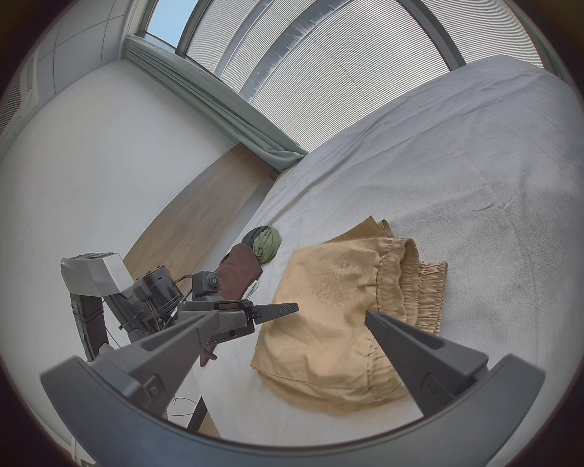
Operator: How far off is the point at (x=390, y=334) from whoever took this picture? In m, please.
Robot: 0.063 m
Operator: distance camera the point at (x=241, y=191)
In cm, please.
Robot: 114.4 cm
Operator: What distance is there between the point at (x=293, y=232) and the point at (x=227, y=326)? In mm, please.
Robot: 353 mm
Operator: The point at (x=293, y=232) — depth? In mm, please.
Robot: 472 mm
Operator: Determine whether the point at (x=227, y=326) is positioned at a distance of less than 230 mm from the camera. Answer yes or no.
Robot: yes
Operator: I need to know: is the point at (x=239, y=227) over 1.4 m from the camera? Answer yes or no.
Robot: no
